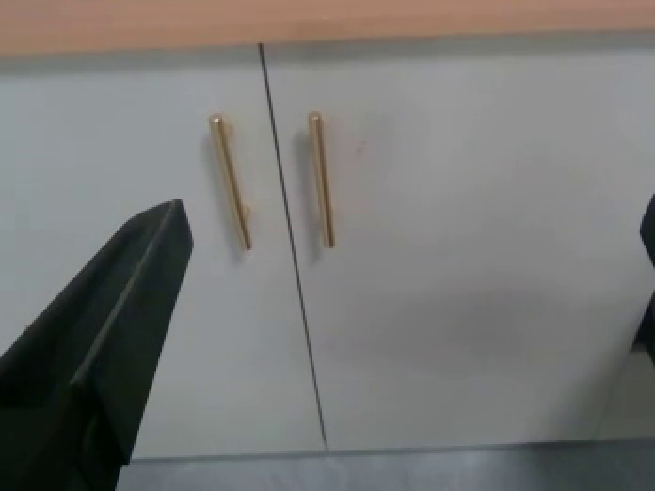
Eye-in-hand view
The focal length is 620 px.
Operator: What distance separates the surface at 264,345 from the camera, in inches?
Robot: around 29.3in
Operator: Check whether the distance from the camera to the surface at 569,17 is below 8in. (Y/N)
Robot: N
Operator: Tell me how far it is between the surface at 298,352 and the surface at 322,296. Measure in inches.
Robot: around 4.3in
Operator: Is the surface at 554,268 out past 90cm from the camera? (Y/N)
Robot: N
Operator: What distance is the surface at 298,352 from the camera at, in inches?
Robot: around 29.8in
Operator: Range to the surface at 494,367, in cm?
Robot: around 78.7cm
